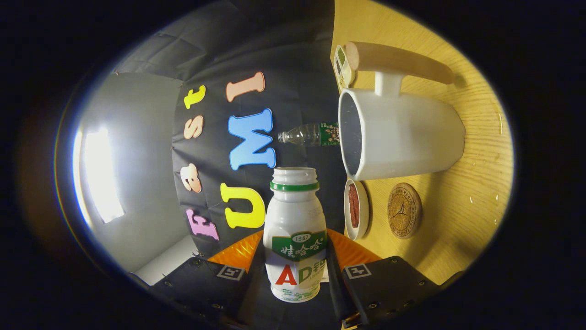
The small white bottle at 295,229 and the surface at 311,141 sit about 245 millimetres from each other.
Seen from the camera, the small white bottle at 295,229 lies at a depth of 95 millimetres.
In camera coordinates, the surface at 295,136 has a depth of 317 millimetres.
